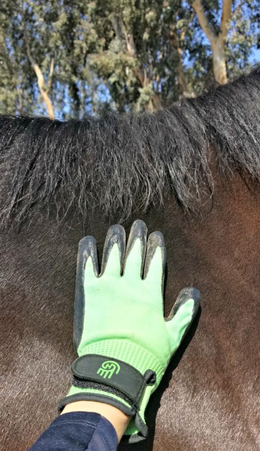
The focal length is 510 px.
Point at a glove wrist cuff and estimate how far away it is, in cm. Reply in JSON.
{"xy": [112, 377], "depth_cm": 51.7}
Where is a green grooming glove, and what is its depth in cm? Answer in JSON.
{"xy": [126, 323], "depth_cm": 56.1}
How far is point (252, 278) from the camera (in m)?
0.636
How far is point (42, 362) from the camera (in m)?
0.578
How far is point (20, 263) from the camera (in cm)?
60.3
